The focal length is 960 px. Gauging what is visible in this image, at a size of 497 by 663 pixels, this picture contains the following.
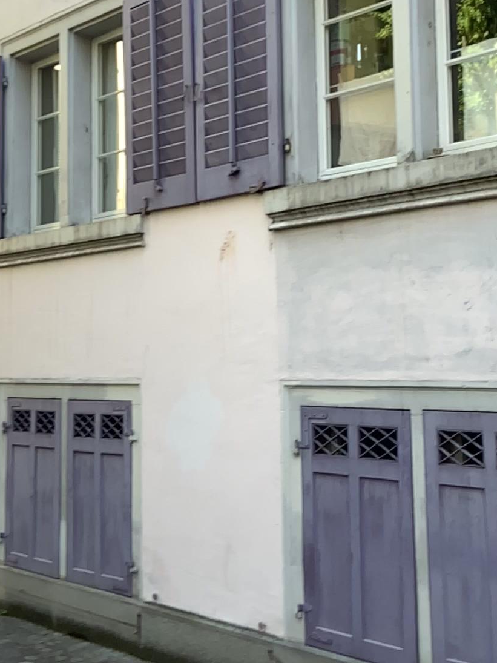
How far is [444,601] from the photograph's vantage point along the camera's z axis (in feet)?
14.0

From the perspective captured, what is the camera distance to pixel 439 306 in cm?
424

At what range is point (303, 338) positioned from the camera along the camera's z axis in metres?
4.85

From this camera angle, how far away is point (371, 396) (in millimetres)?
4537

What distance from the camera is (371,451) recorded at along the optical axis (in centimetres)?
457

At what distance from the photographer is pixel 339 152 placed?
4728 millimetres

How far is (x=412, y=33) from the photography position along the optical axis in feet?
14.2
